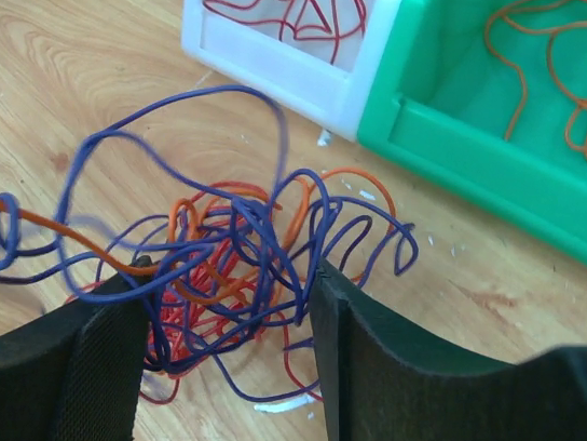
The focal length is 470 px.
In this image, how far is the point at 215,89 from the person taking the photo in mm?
285

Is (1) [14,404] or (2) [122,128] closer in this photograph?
(1) [14,404]

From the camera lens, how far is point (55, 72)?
1.057 ft

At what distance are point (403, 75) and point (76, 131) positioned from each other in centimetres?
21.7

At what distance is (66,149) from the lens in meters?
0.294

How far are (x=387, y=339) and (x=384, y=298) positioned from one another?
140 mm

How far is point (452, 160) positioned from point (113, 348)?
0.153 meters

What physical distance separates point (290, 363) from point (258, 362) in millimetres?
16

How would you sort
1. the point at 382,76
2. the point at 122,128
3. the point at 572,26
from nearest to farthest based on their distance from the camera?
the point at 382,76
the point at 572,26
the point at 122,128

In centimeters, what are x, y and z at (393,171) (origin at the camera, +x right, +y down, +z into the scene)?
(5.0, -2.5, 24.2)

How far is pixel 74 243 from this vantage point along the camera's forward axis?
267 millimetres

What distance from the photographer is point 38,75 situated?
0.326m

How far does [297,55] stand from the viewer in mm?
225

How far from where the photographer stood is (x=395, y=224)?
23.1 centimetres

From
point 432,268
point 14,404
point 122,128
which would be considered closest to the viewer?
point 14,404

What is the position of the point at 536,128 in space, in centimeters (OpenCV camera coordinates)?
(11.5, -4.4, 23.0)

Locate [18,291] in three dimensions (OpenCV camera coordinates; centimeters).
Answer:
(-16.5, 4.3, 26.5)

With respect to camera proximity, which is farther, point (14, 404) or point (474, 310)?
point (474, 310)

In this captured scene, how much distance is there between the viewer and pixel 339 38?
0.273m

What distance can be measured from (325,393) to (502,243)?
0.441ft

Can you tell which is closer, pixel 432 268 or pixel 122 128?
pixel 432 268

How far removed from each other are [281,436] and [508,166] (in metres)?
0.149

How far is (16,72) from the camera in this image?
1.090ft
